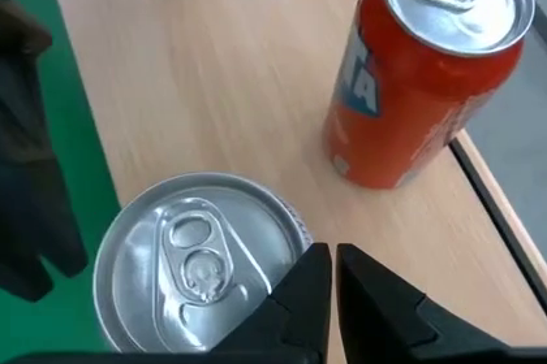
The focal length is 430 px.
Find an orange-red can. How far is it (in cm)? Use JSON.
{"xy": [426, 73], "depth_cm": 14.9}
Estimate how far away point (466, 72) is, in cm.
14.6
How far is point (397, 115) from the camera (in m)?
0.171
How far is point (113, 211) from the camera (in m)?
0.279
